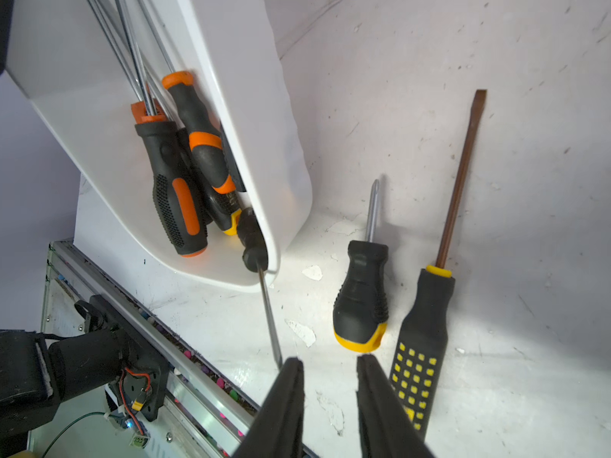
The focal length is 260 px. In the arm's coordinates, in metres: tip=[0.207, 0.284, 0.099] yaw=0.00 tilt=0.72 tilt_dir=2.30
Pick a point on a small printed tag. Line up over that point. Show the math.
Small printed tag: pixel (138, 441)
Where the gripper would land: (380, 327)
Gap right in the picture ≈ -0.281 m
Gap up in the picture ≈ -0.165 m
Picture right, in the arm's axes = (cos(yaw), sin(yaw)) = (cos(0.00), sin(0.00)) = (1.000, 0.000)
Picture up, in the arm's axes = (-sin(yaw), cos(yaw)) = (0.000, 1.000)
Move = gap right * picture right + gap up * picture up = -0.281 * (1.000, 0.000) + (-0.165) * (0.000, 1.000) = (-0.281, -0.165) m
New position = tip + move = (0.207, 0.284) + (-0.281, -0.165) = (-0.074, 0.119) m
Length of the move = sqrt((-0.281)^2 + (-0.165)^2) = 0.326 m
Lined up to begin with (within 0.02 m)? 0.326 >= 0.02, so no
